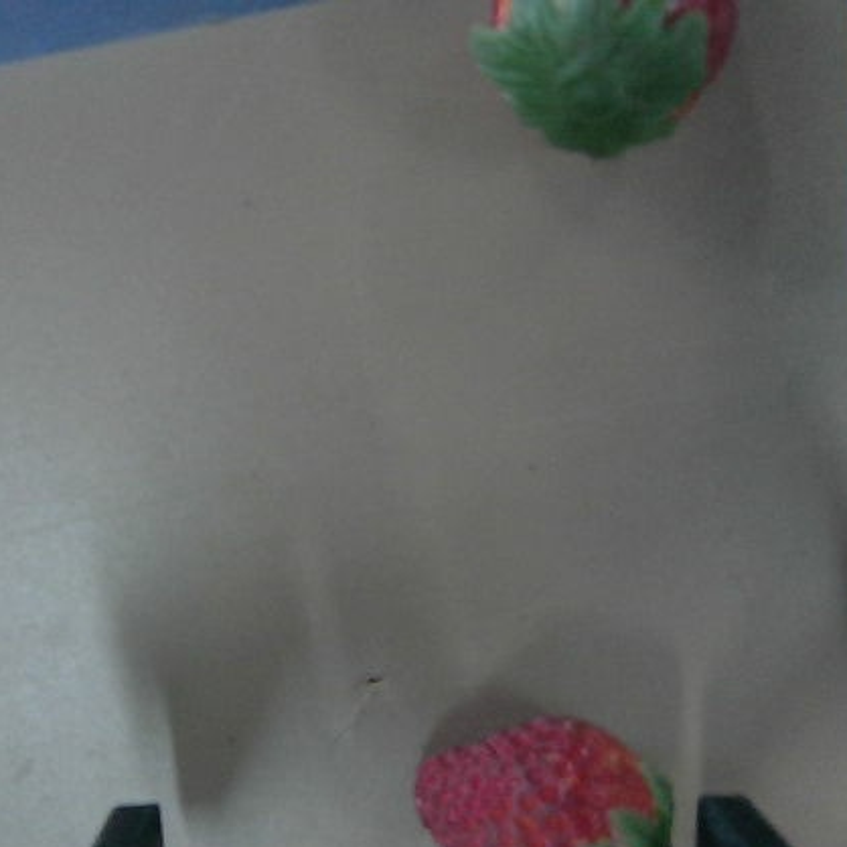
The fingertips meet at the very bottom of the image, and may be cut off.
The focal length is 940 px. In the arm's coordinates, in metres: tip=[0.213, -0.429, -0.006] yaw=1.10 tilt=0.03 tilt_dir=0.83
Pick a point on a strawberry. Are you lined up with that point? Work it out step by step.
Strawberry: at (550, 815)
Going straight down, the gripper lands at: (425, 829)
Offset right in the picture ≈ 0.016 m
Offset up in the picture ≈ 0.014 m
Picture right, in the arm's axes = (cos(yaw), sin(yaw)) = (cos(1.10), sin(1.10)) = (0.454, 0.891)
Picture up, in the arm's axes = (-sin(yaw), cos(yaw)) = (-0.891, 0.454)
Move = offset right × picture right + offset up × picture up = 0.016 × (0.454, 0.891) + 0.014 × (-0.891, 0.454) = (-0.005, 0.021) m
Target = tip + move = (0.213, -0.429) + (-0.005, 0.021) = (0.208, -0.408) m
Distance to move = √((-0.005)² + 0.021²) = 0.022 m
Lined up (within 0.02 m)? 0.022 ≥ 0.02, so no
